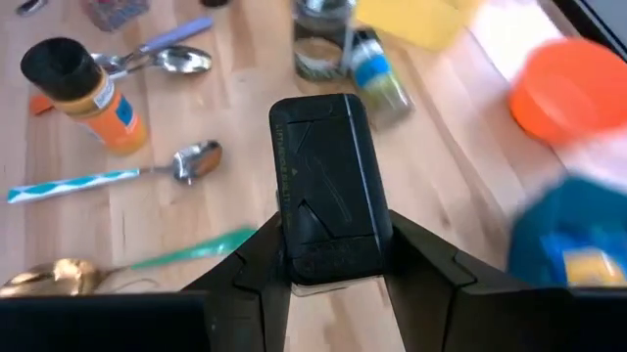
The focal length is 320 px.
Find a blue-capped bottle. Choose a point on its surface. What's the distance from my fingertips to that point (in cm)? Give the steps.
Where the fingertips would meet: pixel (343, 229), depth ~ 10.9 cm
Blue-capped bottle: pixel (384, 96), depth ~ 31.1 cm
Forward = object depth - fingertip depth = 31.1 - 10.9 = 20.2 cm
Right of the fingertips ~ 5.9 cm
Down from the fingertips ~ -9.5 cm
Straight-line distance = sqrt(forward**2 + right**2 + down**2) = sqrt(20.2**2 + 5.9**2 + (-9.5)**2) = 23.1 cm
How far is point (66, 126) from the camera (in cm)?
33.3
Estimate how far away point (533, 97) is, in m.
0.312
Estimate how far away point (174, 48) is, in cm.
36.0
